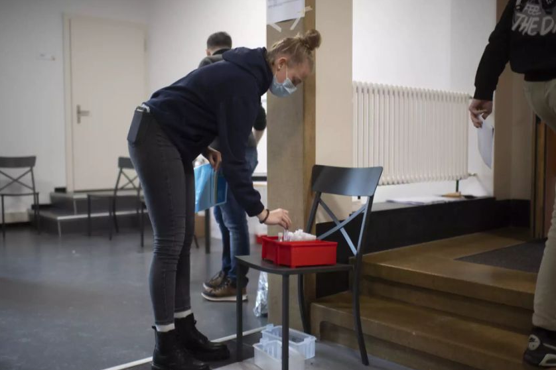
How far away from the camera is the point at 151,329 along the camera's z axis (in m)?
2.61

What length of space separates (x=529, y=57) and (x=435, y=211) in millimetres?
1606

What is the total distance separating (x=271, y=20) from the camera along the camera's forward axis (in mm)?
2576

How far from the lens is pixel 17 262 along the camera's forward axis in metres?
4.16

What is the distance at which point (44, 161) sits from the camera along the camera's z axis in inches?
250

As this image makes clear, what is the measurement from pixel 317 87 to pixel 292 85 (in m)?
0.43

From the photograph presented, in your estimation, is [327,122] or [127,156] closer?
[327,122]

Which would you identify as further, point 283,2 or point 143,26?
point 143,26

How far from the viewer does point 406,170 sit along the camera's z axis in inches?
132

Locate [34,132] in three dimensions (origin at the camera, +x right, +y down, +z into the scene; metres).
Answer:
(-2.61, -0.56, 6.28)

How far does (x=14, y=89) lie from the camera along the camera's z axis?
6120 millimetres

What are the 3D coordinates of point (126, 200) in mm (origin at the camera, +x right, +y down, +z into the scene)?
(-1620, 167, 6241)

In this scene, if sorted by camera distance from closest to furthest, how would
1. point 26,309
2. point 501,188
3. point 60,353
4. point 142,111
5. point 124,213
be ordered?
point 142,111
point 60,353
point 26,309
point 501,188
point 124,213

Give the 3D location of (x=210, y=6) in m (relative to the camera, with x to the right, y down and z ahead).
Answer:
(-0.67, -1.79, 5.83)

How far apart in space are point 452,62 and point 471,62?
14 centimetres

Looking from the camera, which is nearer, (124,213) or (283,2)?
(283,2)

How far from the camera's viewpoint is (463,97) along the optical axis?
12.0 ft

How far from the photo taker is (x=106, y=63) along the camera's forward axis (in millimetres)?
6702

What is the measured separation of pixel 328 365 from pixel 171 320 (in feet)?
2.06

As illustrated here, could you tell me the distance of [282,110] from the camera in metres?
2.55

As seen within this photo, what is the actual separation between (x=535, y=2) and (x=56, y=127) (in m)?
5.68

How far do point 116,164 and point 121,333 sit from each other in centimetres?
444

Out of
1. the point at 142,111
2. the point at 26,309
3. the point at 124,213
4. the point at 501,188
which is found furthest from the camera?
the point at 124,213
